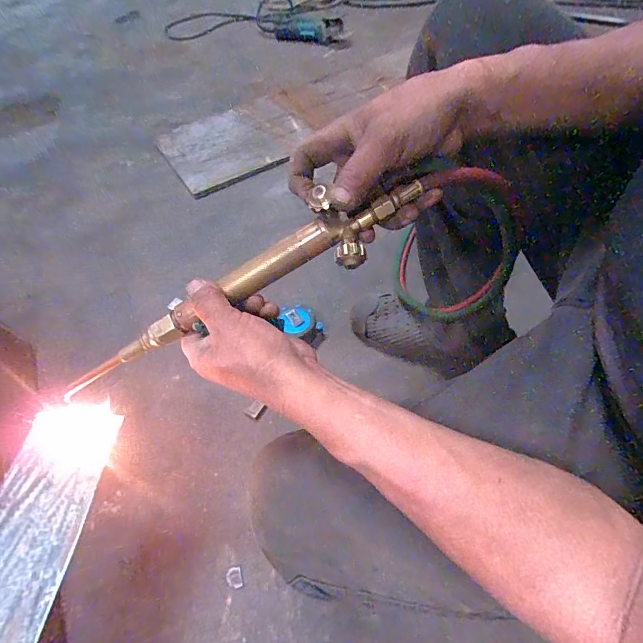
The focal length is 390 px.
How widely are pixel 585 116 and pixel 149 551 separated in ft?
2.318

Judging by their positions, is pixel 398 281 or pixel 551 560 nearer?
pixel 551 560

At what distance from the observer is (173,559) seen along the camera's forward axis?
535 millimetres

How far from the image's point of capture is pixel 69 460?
0.411 m

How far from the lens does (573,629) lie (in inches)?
8.07

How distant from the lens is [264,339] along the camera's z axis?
0.294m

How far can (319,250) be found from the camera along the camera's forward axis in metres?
0.334

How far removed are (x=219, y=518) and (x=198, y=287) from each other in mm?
397

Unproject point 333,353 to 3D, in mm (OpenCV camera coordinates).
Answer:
(23, 59, 719)

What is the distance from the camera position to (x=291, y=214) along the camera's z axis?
95.7 cm

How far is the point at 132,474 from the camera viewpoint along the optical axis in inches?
23.83

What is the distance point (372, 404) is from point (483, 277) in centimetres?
27.5

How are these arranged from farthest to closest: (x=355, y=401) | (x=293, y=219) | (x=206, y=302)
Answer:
(x=293, y=219) → (x=206, y=302) → (x=355, y=401)

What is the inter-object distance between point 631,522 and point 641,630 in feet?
0.198

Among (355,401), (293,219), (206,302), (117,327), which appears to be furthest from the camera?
(293,219)

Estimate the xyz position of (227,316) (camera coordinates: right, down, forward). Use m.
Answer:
(-0.074, -0.004, 0.304)

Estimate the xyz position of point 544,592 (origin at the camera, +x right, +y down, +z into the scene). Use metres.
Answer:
(0.122, 0.149, 0.212)

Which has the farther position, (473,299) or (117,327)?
(117,327)

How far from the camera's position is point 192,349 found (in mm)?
336

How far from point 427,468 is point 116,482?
21.29 inches

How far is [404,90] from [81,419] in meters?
0.456

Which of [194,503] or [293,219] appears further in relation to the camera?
[293,219]

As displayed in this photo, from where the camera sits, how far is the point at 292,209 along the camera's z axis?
0.961m
